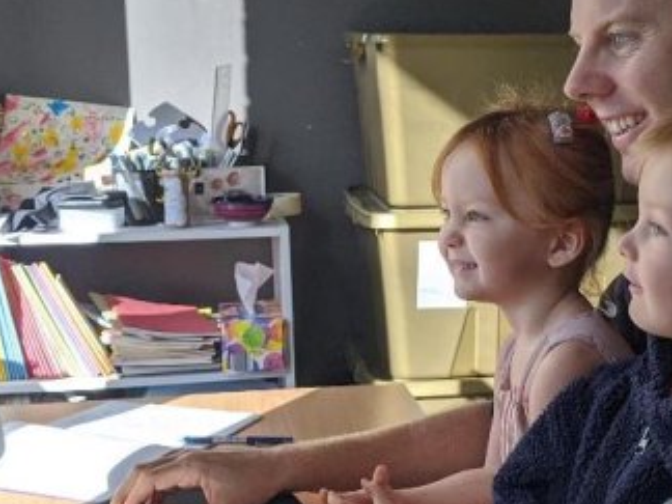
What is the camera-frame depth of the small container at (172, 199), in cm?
254.5
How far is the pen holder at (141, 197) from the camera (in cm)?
258.4
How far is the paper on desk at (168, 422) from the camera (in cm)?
148.9
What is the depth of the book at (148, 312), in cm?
257.8
